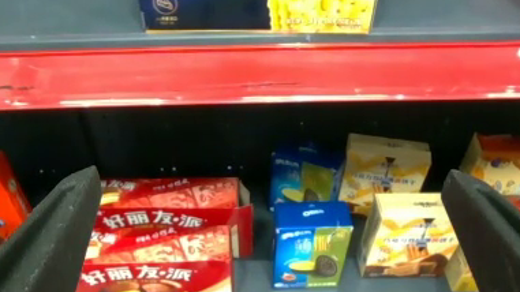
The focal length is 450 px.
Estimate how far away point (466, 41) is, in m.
0.328
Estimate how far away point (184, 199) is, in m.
0.610
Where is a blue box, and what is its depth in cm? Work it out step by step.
Position in the image: (314, 223)
Edge pixels: (276, 245), (348, 245)
Size in the image = 348 - 276 = 72 px
Real size ≈ 9.7 cm
Distance = focal length · real size / size in the image = 450 · 9.7 / 72 = 60.6 cm
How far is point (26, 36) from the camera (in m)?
0.320
